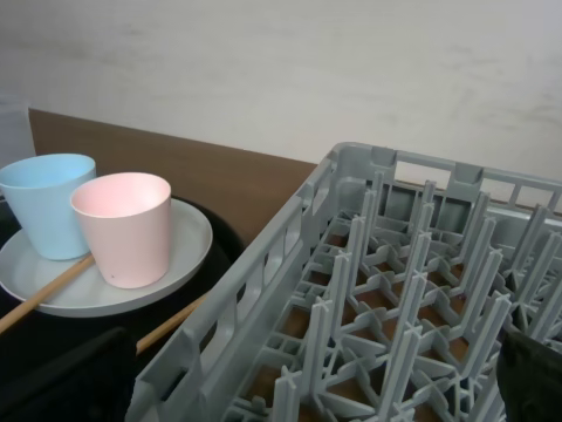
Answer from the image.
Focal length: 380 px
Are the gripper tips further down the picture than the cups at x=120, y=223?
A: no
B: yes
B
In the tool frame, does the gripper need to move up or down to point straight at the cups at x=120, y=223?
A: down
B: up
A
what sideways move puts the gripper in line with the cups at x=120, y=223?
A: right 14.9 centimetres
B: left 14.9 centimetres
B
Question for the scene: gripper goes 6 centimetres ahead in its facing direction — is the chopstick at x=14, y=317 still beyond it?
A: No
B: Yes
B
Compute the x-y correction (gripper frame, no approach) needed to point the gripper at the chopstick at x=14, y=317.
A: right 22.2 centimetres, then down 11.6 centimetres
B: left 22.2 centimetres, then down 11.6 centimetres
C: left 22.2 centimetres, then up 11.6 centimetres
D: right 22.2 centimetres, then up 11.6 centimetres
B
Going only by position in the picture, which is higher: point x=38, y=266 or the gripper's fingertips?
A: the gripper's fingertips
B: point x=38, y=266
B
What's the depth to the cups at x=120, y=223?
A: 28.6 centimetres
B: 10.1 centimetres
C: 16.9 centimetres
A
